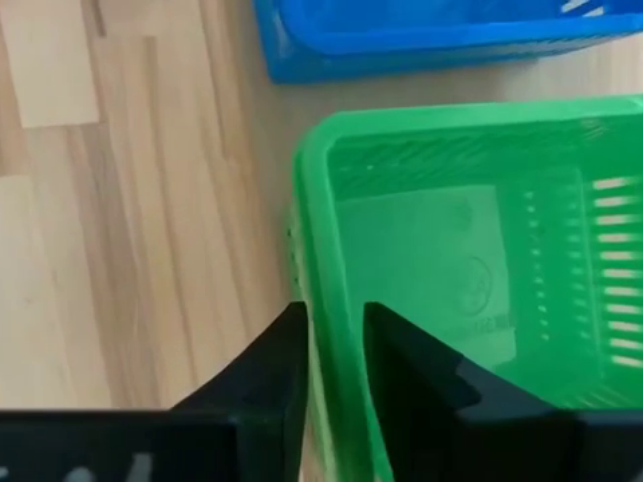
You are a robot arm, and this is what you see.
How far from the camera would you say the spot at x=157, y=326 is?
~26.5 cm
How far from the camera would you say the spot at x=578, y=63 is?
~39.9 cm
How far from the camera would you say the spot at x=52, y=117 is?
~24.5 cm
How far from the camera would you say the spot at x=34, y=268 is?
~24.1 cm
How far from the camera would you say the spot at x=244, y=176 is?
~28.6 cm
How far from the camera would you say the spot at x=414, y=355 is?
~7.8 cm
